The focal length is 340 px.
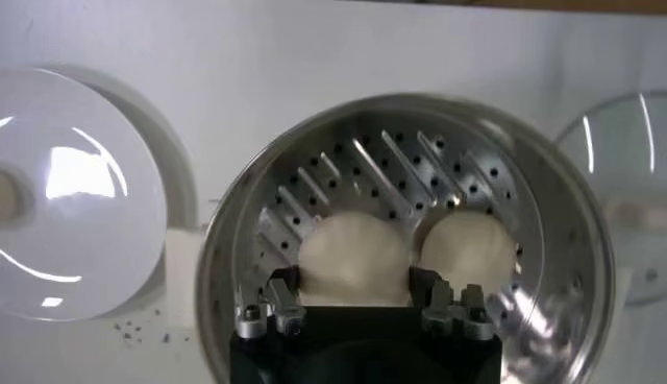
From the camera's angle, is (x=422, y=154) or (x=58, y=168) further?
(x=58, y=168)

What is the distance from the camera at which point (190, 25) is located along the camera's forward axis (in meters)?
0.404

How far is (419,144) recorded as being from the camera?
11.39 inches

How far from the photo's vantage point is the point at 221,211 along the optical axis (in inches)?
8.77

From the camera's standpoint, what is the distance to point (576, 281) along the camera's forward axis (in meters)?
0.269

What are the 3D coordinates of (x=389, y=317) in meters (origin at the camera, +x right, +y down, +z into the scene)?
(0.024, 0.057, 0.157)

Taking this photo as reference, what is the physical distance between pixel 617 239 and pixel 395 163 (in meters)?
0.383

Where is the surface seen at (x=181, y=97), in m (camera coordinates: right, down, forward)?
(-0.192, -0.118, 0.420)

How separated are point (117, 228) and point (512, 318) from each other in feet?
1.559

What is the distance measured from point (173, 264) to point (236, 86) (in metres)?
0.247

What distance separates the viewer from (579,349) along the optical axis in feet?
0.836

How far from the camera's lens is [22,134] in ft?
1.386

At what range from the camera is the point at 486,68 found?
16.44 inches

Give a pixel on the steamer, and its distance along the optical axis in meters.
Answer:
[543,197], 0.282 meters

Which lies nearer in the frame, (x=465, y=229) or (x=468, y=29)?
(x=465, y=229)

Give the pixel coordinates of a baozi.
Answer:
(352, 259)

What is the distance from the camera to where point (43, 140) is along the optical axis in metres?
0.424

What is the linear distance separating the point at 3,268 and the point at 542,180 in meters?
0.653

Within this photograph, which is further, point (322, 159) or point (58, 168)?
point (58, 168)
